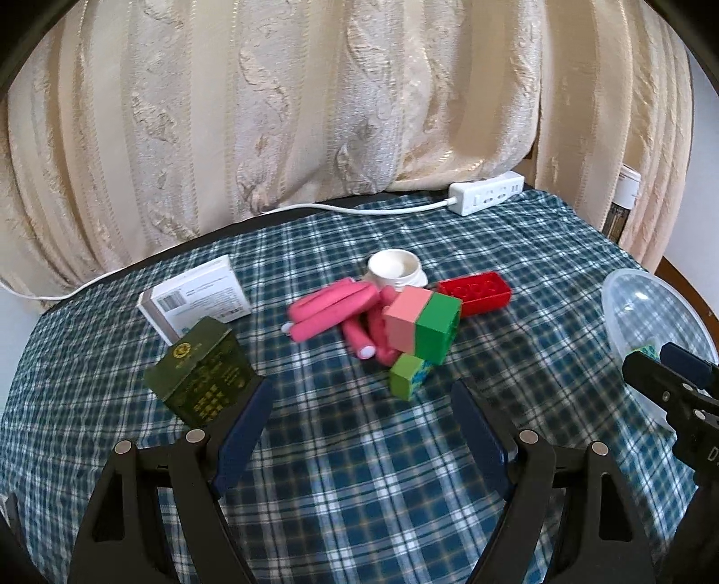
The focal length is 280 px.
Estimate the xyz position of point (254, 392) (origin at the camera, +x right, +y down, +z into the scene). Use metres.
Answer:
(-0.040, 0.033, 0.094)

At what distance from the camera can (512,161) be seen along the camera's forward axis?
0.336m

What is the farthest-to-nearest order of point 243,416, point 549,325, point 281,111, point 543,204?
point 543,204 → point 281,111 → point 549,325 → point 243,416

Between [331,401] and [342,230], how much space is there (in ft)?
0.792

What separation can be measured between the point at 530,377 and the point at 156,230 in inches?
21.26

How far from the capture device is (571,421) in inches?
5.85

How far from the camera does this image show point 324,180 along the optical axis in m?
0.391

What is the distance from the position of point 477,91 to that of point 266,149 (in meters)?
0.335

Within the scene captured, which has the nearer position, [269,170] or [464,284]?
[464,284]

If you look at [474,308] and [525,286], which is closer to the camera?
[474,308]

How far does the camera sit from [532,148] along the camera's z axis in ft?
1.377

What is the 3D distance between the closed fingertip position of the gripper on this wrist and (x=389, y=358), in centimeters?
6.6

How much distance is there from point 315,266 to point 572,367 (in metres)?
0.281

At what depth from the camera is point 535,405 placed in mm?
164

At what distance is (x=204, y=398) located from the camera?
0.145 m

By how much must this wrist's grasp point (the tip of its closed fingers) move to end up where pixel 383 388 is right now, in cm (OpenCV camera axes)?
(1.6, 2.5, 6.1)

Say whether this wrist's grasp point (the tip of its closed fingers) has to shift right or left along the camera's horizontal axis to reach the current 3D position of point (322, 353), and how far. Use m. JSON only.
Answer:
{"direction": "left", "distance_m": 0.031}

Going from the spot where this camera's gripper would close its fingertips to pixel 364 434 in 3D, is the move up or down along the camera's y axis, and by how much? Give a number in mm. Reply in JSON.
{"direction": "down", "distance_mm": 50}

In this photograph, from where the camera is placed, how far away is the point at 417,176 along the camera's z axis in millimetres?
400

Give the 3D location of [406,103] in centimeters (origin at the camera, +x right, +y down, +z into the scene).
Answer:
(6.1, -27.2, 30.0)

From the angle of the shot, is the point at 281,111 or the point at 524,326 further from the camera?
the point at 281,111

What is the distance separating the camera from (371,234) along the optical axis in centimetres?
34.9

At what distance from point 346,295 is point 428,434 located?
0.126m

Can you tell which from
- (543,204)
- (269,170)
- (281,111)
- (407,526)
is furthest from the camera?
(543,204)

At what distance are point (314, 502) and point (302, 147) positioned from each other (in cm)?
39.4

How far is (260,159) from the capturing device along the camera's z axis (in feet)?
1.124

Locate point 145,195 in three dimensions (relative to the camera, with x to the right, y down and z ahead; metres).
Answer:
(-0.335, -0.171, 0.308)
